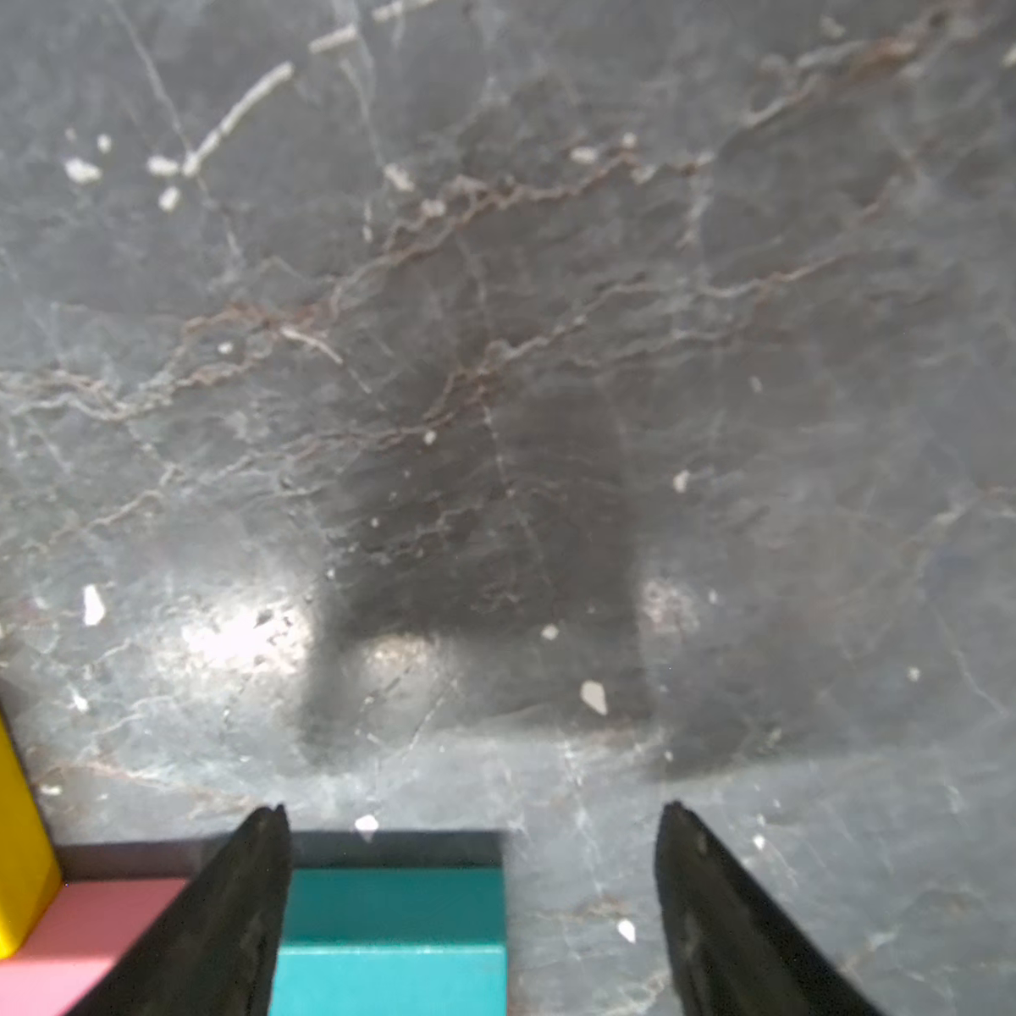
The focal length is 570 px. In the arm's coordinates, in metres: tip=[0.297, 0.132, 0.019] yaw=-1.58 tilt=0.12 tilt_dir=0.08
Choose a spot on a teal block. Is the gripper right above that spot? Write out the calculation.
Teal block: at (394, 934)
Going straight down, the gripper lands at: (490, 780)
Offset right in the image ~ -0.017 m
Offset up in the image ~ -0.023 m
Image right, in the arm's axes = (cos(yaw), sin(yaw)) = (cos(-1.58), sin(-1.58)) = (-0.009, -1.000)
Image up, in the arm's axes = (-sin(yaw), cos(yaw)) = (1.000, -0.009)
Move = offset right * image right + offset up * image up = -0.017 * (-0.009, -1.000) + (-0.023) * (1.000, -0.009) = (-0.023, 0.017) m
Goal = tip + move = (0.297, 0.132) + (-0.023, 0.017) = (0.274, 0.149) m
Length of the move = sqrt((-0.023)**2 + 0.017**2) = 0.029 m
Lined up (within 0.02 m)? 0.029 >= 0.02, so no
